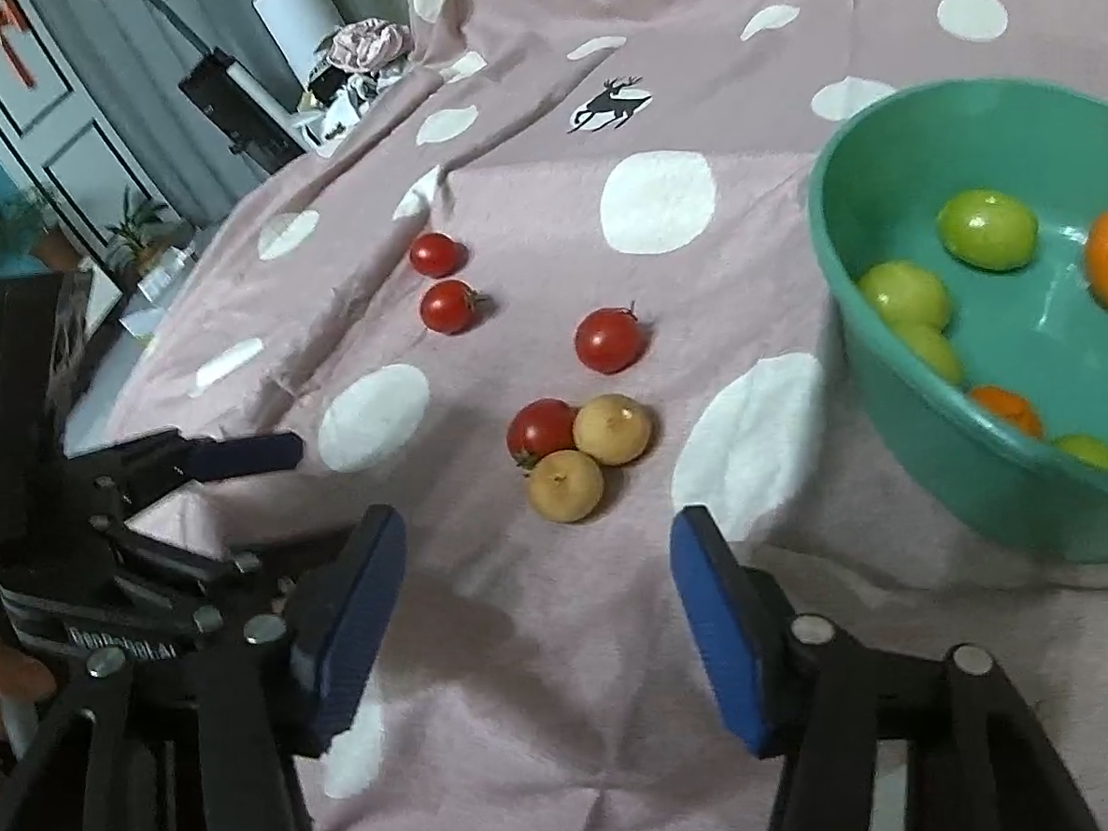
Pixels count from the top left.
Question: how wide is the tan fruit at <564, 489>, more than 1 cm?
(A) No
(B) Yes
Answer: B

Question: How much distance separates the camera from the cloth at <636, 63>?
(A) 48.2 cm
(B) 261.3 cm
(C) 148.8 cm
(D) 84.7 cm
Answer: A

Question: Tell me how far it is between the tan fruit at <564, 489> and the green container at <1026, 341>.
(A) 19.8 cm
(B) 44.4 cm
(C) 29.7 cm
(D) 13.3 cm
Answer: A

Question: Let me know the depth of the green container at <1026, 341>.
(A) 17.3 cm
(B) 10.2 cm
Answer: A

